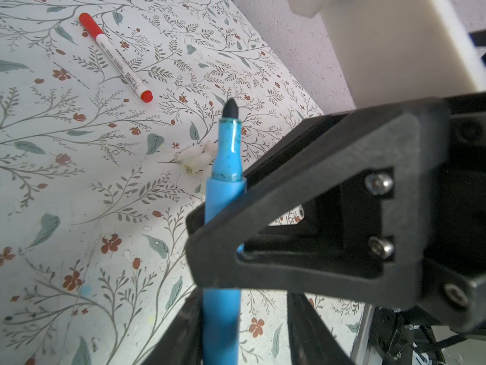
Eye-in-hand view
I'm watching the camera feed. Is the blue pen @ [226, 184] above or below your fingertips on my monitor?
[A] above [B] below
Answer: A
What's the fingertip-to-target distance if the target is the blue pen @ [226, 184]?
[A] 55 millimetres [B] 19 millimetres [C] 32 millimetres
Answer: A
